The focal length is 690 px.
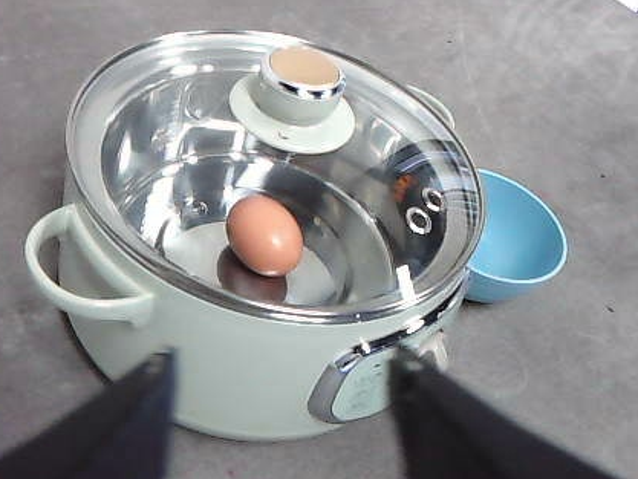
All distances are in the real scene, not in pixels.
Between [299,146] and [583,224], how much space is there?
0.389 meters

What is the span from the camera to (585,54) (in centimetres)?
88.1

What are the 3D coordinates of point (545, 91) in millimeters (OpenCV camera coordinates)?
(254, -167, 796)

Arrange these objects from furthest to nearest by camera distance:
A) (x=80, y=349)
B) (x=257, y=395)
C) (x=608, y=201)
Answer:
(x=608, y=201)
(x=80, y=349)
(x=257, y=395)

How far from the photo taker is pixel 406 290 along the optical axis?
35.5cm

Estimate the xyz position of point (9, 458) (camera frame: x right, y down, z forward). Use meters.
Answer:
(-0.039, 0.028, 0.087)

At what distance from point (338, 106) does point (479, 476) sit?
11.30 inches

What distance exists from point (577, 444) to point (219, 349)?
277 millimetres

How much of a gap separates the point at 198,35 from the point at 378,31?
40.6 cm

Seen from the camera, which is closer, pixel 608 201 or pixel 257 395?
pixel 257 395

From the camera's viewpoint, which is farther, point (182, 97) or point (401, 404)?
point (182, 97)

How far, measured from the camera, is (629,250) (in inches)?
25.06

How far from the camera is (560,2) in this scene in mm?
974

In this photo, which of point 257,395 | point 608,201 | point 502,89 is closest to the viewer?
point 257,395

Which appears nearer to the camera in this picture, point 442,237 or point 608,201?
point 442,237

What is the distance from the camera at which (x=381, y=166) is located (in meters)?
0.469

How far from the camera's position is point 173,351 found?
341 mm

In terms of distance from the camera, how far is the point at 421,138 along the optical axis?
45.1cm

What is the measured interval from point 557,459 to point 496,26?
0.863 metres

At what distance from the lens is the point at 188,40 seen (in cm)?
43.3

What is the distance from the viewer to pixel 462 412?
10.2 cm

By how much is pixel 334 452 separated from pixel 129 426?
1.128ft

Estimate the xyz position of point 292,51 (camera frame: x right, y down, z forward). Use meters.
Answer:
(-0.014, -0.099, 0.364)
